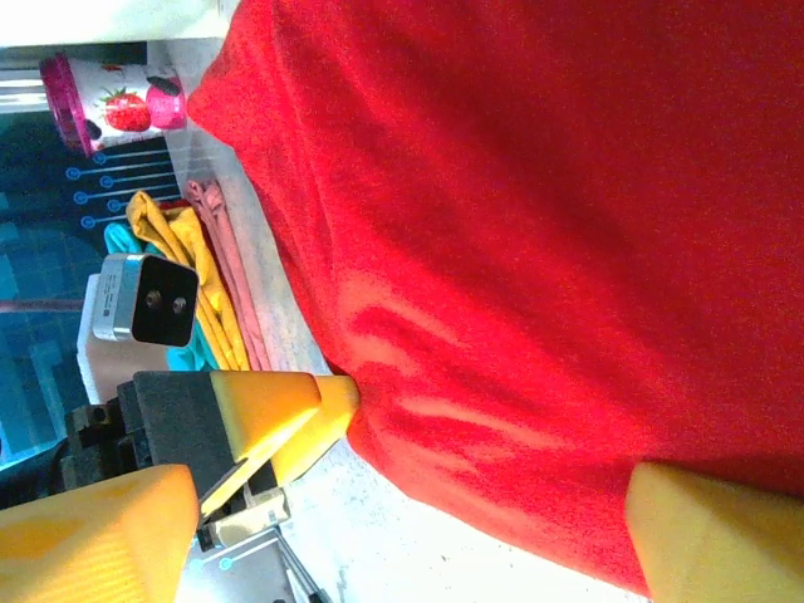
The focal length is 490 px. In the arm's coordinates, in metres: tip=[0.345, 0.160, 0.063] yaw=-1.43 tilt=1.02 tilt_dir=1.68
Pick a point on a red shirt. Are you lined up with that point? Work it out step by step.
Red shirt: pixel (528, 226)
Going straight down, the gripper lands at: (541, 427)
Gap right in the picture ≈ -0.008 m
Gap up in the picture ≈ 0.045 m
Picture right, in the arm's axes = (cos(yaw), sin(yaw)) = (cos(-1.43), sin(-1.43)) = (0.140, -0.990)
Picture up, in the arm's axes = (-sin(yaw), cos(yaw)) = (0.990, 0.140)
Move = gap right * picture right + gap up * picture up = -0.008 * (0.140, -0.990) + 0.045 * (0.990, 0.140) = (0.043, 0.014) m
Goal = tip + move = (0.345, 0.160) + (0.043, 0.014) = (0.388, 0.174) m
Distance to move = sqrt(0.043^2 + 0.014^2) = 0.045 m
Lined up (within 0.02 m)? 0.045 >= 0.02, so no
